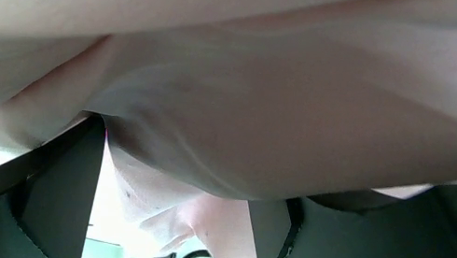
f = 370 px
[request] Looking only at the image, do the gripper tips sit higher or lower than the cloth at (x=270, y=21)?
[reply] lower
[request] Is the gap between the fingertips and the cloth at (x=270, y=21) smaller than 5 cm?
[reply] no
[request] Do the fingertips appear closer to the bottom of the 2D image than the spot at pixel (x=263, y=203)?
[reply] no
